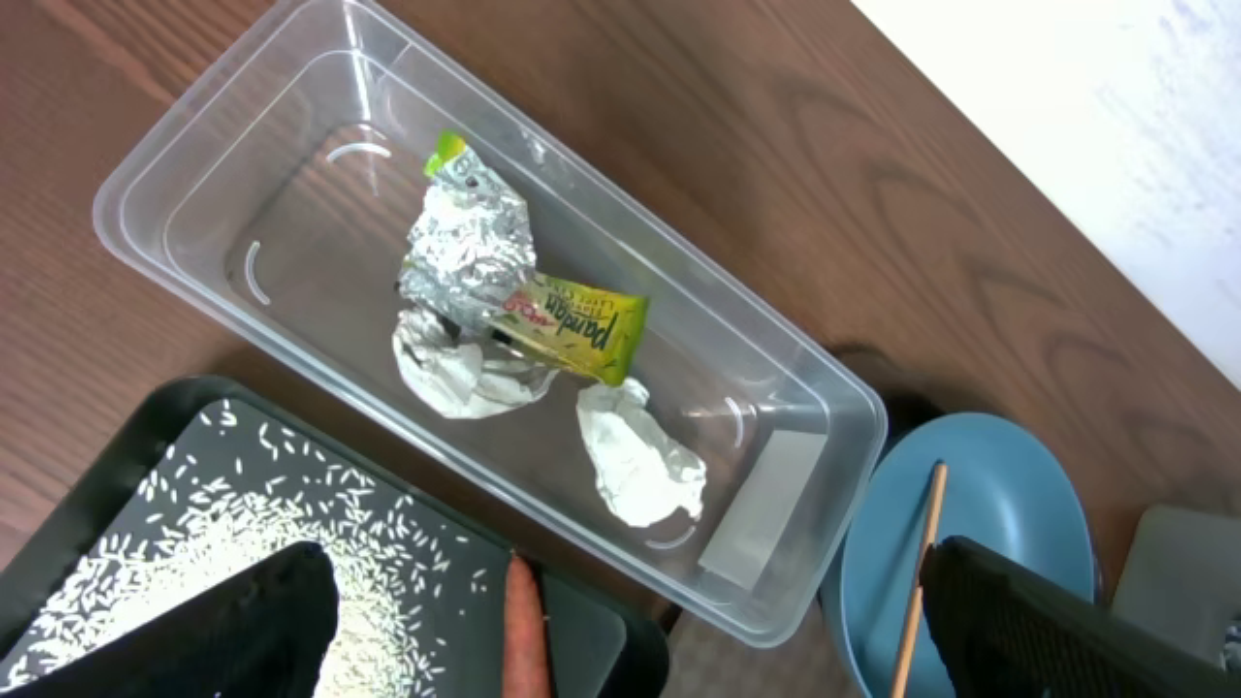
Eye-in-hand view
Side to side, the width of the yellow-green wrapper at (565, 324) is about 3 inches.
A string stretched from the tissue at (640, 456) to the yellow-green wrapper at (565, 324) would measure 3 inches.
